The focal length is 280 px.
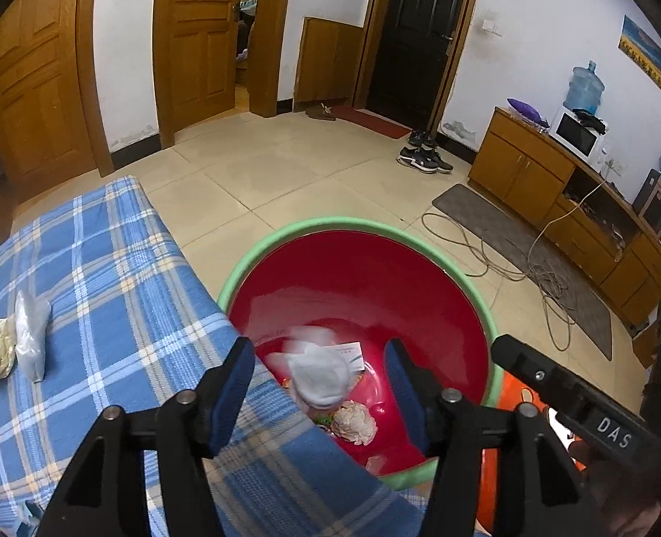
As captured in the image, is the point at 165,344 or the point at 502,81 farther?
the point at 502,81

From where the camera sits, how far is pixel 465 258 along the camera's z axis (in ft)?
3.664

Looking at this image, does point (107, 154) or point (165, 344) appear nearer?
point (165, 344)

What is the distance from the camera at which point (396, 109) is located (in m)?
2.298

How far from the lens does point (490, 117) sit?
5.386ft

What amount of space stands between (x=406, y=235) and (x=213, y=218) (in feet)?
3.263

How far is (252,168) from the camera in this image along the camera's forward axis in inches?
53.54

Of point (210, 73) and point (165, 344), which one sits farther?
point (210, 73)

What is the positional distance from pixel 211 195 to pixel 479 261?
127.5 cm

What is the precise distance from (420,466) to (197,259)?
96.2 centimetres

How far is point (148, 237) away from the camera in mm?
209

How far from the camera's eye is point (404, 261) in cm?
28.7

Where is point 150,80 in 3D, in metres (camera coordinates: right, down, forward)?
(-1.040, -1.110, 1.056)

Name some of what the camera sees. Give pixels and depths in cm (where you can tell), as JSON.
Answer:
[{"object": "bin", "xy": [307, 231], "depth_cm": 26.4}, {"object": "wooden cabinet", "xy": [549, 178], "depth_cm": 113.1}, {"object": "blurred white wad", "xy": [320, 373]}, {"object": "grey mat", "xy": [520, 262], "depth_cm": 117.4}, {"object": "crumpled tissue", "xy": [354, 423], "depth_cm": 32.5}, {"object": "clear plastic bag", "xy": [31, 334]}]

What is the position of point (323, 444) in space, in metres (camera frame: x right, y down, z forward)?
(-0.003, 0.098, 0.131)

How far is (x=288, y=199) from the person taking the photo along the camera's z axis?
121.4 cm

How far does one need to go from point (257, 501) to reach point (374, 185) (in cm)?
144.1

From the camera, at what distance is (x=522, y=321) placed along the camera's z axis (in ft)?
3.039
